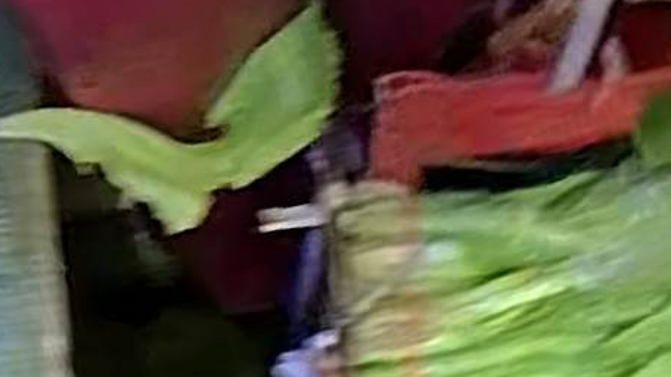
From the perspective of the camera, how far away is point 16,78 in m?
0.484

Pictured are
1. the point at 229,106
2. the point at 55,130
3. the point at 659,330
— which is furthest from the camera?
the point at 659,330

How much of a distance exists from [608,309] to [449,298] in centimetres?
9.9

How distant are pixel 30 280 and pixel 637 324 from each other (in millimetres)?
394

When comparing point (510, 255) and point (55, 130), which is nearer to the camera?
point (55, 130)

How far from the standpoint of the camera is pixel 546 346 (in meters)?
0.708

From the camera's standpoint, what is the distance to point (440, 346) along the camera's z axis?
716 mm

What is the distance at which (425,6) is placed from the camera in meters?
0.565

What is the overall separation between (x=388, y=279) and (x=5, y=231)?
316mm

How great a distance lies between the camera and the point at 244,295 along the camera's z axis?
110.8 centimetres

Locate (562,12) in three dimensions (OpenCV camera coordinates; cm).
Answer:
(10.6, -8.3, 53.0)

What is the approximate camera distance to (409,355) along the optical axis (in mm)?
714

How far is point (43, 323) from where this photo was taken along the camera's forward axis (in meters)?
0.455

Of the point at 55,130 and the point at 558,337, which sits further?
the point at 558,337

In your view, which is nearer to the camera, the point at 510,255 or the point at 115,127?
the point at 115,127

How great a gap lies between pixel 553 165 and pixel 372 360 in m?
0.195

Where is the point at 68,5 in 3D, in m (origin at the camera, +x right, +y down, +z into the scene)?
(-0.093, -0.064, 0.396)

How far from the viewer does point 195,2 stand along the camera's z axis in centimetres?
44.8

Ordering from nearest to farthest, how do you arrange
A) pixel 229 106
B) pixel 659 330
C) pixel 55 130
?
pixel 55 130, pixel 229 106, pixel 659 330

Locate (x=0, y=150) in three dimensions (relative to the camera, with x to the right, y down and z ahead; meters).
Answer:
(-0.141, -0.016, 0.475)

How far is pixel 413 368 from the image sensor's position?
0.712 metres

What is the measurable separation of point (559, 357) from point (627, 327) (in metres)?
0.045
